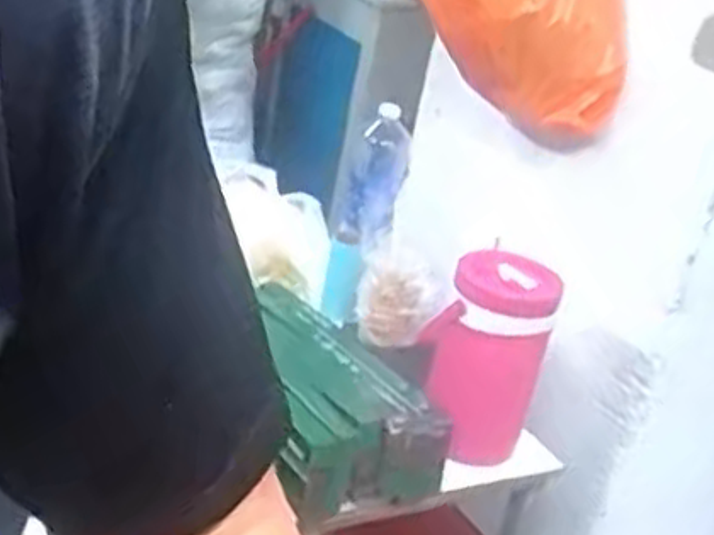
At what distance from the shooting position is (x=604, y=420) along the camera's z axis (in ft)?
5.209

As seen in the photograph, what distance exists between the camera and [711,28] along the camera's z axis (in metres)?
1.367

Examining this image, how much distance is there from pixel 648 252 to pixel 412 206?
1.630ft

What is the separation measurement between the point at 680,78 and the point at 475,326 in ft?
1.455

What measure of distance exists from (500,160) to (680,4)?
429mm

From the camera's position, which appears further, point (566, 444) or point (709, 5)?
point (566, 444)

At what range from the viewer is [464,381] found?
4.577 feet

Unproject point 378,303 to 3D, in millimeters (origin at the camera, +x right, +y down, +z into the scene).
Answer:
(32, 53, 1560)

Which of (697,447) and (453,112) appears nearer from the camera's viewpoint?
(697,447)

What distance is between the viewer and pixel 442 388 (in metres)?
1.399

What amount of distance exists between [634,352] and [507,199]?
33.7 cm

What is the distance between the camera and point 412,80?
2.841 metres

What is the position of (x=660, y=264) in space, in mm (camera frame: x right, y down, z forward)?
(432, -5, 1499)

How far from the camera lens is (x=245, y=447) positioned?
34.8 cm

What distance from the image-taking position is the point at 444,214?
1820 mm

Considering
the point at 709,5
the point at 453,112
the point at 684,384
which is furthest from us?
the point at 453,112

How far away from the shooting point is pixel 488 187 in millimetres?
1752

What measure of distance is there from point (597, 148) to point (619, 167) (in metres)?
0.046

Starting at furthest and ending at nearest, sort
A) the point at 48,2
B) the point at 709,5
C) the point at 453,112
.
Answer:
the point at 453,112 > the point at 709,5 > the point at 48,2

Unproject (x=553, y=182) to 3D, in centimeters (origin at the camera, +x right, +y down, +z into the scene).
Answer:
(30.8, -13.3, 165.3)

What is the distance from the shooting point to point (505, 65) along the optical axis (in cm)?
143.3

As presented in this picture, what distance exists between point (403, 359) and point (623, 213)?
399mm

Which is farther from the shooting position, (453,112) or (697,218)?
(453,112)
